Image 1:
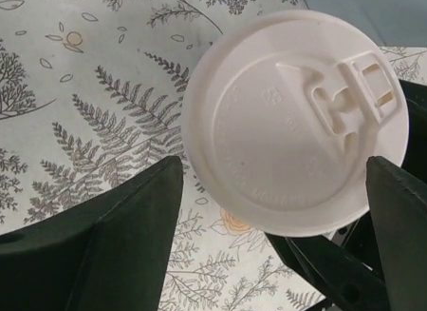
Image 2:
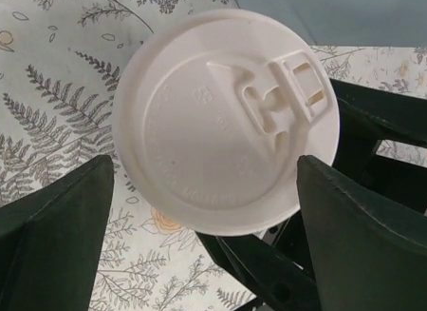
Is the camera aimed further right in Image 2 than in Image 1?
Yes
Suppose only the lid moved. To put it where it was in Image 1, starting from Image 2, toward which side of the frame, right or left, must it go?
Right
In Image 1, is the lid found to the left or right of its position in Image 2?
Right
